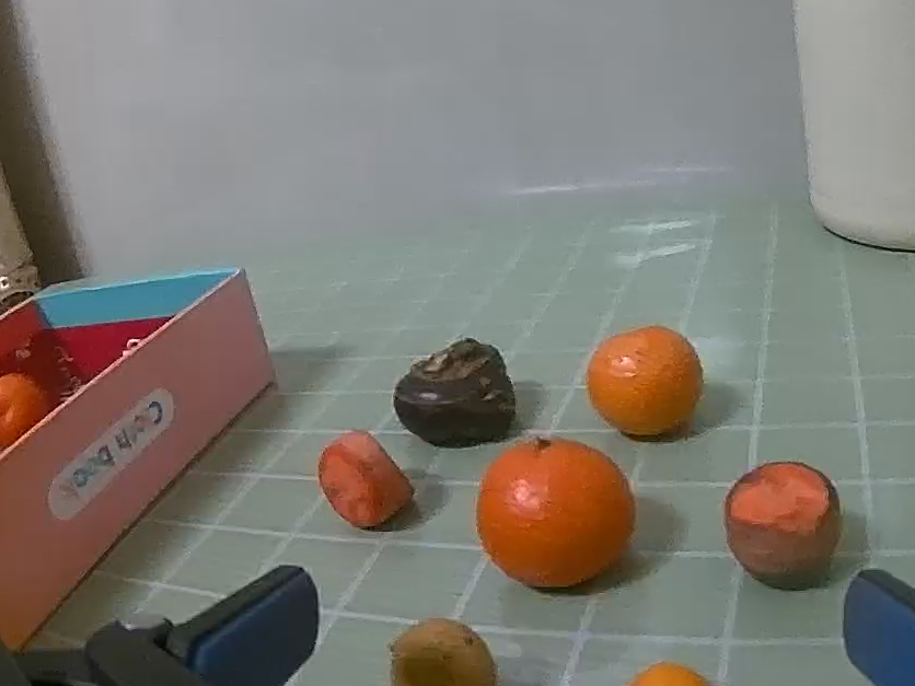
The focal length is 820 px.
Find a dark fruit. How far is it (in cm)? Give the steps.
Location: (454, 391)
Edge pixels: (399, 422), (510, 378)
Size in pixels = √((510 - 399)² + (422 - 378)²) = 119 px
Real size ≈ 4.4 cm
Depth = focal length × real size / size in pixels = 820 × 4.4 / 119 = 30.3 cm
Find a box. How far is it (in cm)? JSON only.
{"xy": [99, 462], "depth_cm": 25.8}
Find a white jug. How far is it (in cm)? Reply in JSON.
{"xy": [914, 11], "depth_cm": 32.8}
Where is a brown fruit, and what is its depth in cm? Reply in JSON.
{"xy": [442, 675], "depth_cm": 16.5}
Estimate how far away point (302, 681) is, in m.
0.20
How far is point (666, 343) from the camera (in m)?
0.27
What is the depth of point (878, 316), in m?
0.33
